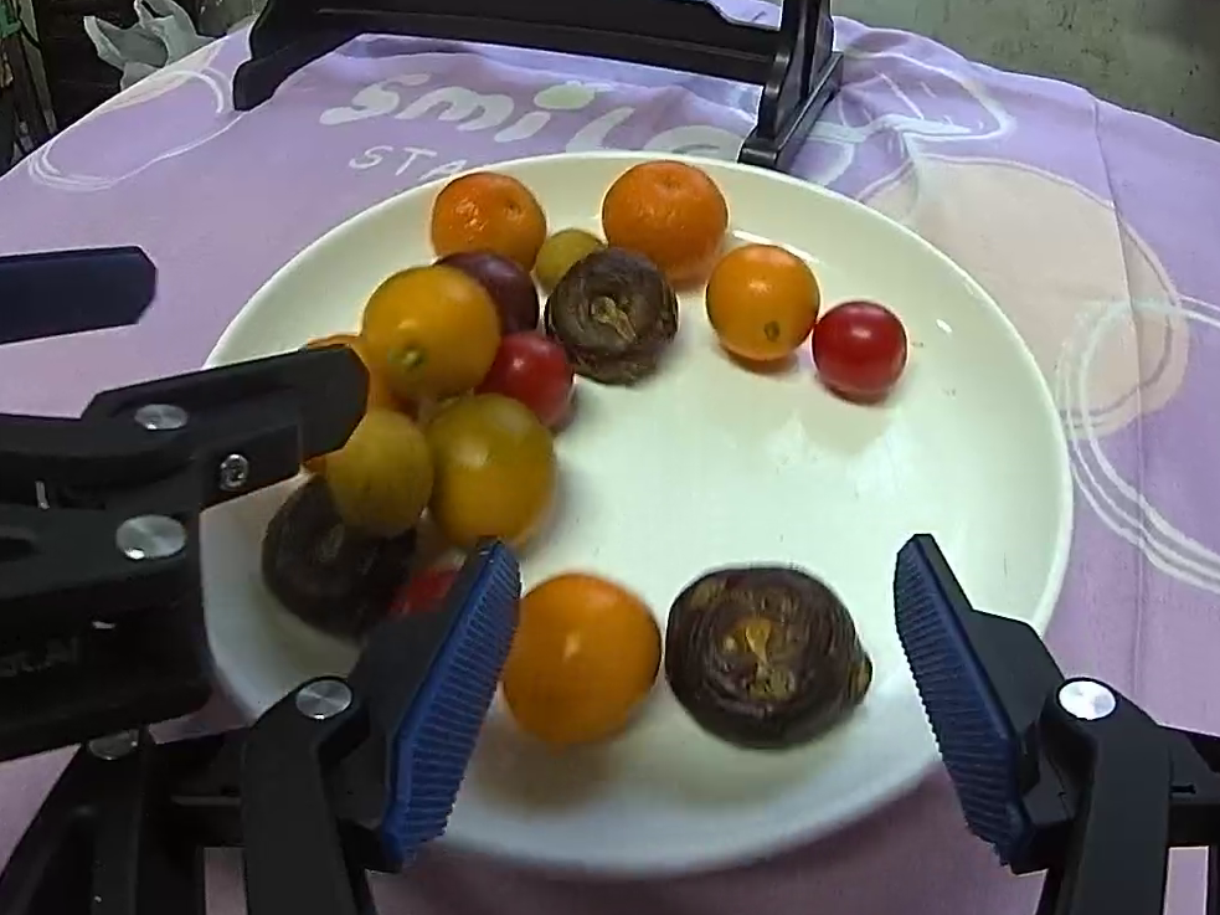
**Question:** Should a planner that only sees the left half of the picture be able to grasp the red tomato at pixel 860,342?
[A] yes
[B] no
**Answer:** B

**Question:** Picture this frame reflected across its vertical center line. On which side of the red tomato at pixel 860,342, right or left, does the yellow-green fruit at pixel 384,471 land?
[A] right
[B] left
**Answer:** A

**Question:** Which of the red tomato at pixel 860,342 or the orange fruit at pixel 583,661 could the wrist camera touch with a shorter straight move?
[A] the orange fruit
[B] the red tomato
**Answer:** A

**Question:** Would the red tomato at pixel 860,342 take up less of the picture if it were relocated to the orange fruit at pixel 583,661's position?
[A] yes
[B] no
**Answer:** B

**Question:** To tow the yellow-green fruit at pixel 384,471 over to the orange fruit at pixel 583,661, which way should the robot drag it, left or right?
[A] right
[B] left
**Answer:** A

